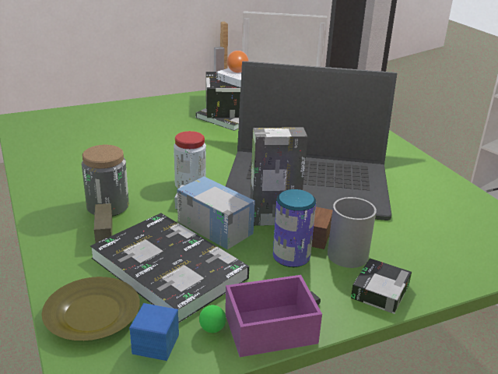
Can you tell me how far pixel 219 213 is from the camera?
1027 mm

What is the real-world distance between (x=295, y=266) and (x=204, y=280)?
0.551ft

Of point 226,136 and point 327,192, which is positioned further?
point 226,136

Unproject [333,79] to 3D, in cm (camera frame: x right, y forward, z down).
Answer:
(18.6, 129.1, -23.6)

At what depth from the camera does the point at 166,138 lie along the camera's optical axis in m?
1.449

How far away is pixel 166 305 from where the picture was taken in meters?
0.886

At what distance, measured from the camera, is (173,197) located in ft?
3.939

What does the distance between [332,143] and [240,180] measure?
24.2 centimetres

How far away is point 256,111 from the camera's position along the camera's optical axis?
133.5 centimetres

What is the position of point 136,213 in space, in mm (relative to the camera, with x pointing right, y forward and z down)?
(-219, 1141, 52)

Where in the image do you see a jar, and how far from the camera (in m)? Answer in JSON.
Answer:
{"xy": [105, 178], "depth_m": 1.079}

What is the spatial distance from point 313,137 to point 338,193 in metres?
0.181

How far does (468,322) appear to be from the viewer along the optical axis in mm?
2246

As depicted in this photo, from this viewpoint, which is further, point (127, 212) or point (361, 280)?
point (127, 212)

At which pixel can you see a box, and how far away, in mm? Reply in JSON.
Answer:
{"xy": [381, 285], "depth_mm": 929}

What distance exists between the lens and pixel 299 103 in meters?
1.317

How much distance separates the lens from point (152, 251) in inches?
39.04

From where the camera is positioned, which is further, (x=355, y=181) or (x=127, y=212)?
(x=355, y=181)

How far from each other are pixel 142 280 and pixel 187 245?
0.377ft
